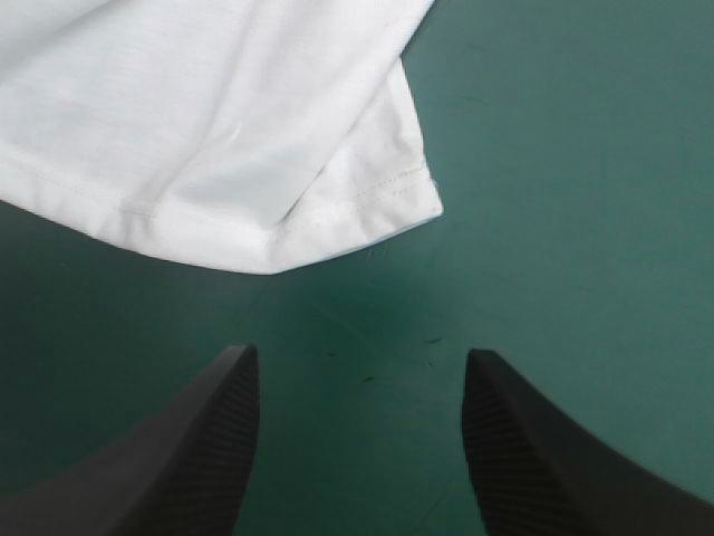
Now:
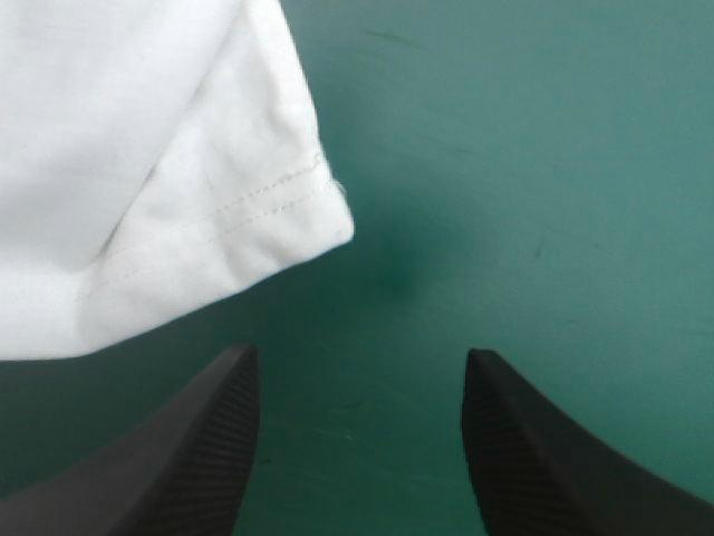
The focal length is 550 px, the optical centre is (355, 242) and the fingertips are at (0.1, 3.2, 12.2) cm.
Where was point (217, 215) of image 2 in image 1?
[357, 197]
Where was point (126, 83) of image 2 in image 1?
[319, 114]
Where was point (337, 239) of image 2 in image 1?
[432, 213]
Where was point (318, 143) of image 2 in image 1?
[423, 155]
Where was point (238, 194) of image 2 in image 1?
[372, 184]
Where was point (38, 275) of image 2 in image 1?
[248, 227]
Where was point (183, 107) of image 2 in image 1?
[345, 132]
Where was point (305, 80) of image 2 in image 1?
[417, 119]
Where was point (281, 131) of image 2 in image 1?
[402, 147]
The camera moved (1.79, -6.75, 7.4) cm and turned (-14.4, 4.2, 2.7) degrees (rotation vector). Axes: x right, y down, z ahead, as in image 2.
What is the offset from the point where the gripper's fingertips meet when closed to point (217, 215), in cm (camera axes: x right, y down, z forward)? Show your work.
Match in image 1: (357, 197)
Lens distortion: small
Without the rotation = (357, 197) rotated by (14.4, -4.2, -2.7) degrees = (310, 52)
Disparity in y = 52 - 215 = -163 px
Pixels from centre = 52 - 242 = -190 px
Depth = (focal length * move down - pixels from centre * move ahead) / disparity = (550 * (-6.75) - (-190) * 7.4) / (-163) = (-3712.5 - (-1406)) / (-163) = -2306.5 / (-163) = 14.2 cm
Right of the camera = (x - centre x) * depth / focal length = (217 - 355) * 14.2 / 550 = -3.6 cm
Down from the camera = (y - centre y) * depth / focal length = (215 - 242) * 14.2 / 550 = -0.7 cm
From the fingertips = (right, down, depth) - fingertips = (-3.6, -0.7, 14.2) - (0.1, 3.2, 12.2) = (-3.7, -3.9, 2.0) cm
If I closed now, would that point be between the fingertips? no
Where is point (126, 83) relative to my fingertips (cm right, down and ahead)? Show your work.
Match in image 1: (319, 114)
Lens distortion: small
Without the rotation = (319, 114) rotated by (14.4, -4.2, -2.7) degrees = (262, -43)
Disparity in x = 262 - 126 = 136 px
Pixels from centre = 262 - 355 = -93 px
Depth = (focal length * move right - pixels from centre * move ahead) / disparity = (550 * 1.79 - (-93) * 7.4) / 136 = (984.5 - (-688.2)) / 136 = 1672.7 / 136 = 12.3 cm
Right of the camera = (x - centre x) * depth / focal length = (126 - 355) * 12.3 / 550 = -5.1 cm
Down from the camera = (y - centre y) * depth / focal length = (83 - 242) * 12.3 / 550 = -3.6 cm
From the fingertips = (right, down, depth) - fingertips = (-5.1, -3.6, 12.3) - (0.1, 3.2, 12.2) = (-5.2, -6.8, 0.1) cm
If I closed now, would that point be between the fingertips? no
